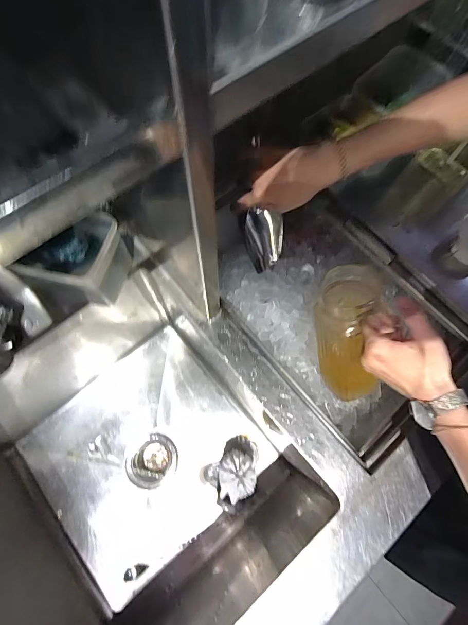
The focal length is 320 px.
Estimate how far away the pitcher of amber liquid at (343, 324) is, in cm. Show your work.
Endpoints: (349, 264), (343, 401)
Actual span ≈ 20.8 cm
Apparent span = √((349 - 343)² + (401 - 264)²) = 137 px
Distance = focal length × actual span / apparent span = 320 × 20.8 / 137 = 48.6 cm
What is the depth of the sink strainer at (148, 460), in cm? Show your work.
Endpoints: (129, 481), (173, 442)
Actual span ≈ 13.2 cm
Apparent span = √((173 - 129)² + (481 - 442)²) = 59 px
Distance = focal length × actual span / apparent span = 320 × 13.2 / 59 = 71.6 cm
